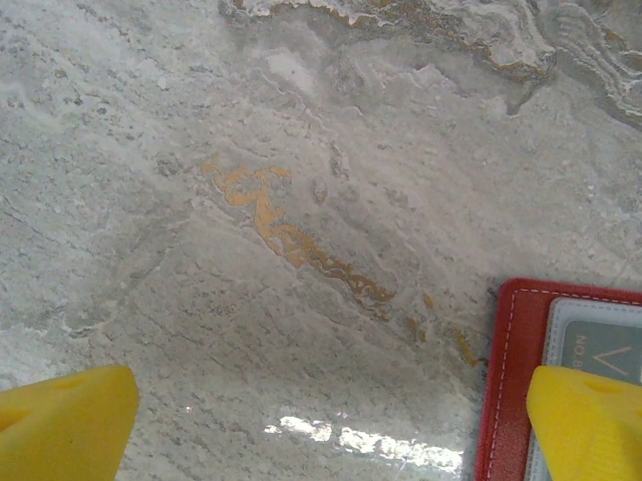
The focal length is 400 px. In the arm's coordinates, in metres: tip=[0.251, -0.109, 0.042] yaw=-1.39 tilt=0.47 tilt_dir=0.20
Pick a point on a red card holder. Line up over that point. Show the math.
Red card holder: pixel (525, 301)
Spot straight below the gripper: (332, 356)
Error right in the picture ≈ 0.058 m
Error up in the picture ≈ 0.017 m
Picture right, in the arm's axes = (cos(yaw), sin(yaw)) = (cos(-1.39), sin(-1.39)) = (0.180, -0.984)
Picture up, in the arm's axes = (-sin(yaw), cos(yaw)) = (0.984, 0.180)
Move = error right · picture right + error up · picture up = 0.058 · (0.180, -0.984) + 0.017 · (0.984, 0.180) = (0.027, -0.054) m
New position = tip + move = (0.251, -0.109) + (0.027, -0.054) = (0.278, -0.163) m
Length of the move = √(0.027² + (-0.054)²) = 0.060 m
Lined up before moving (within 0.02 m)? 0.060 ≥ 0.02, so no
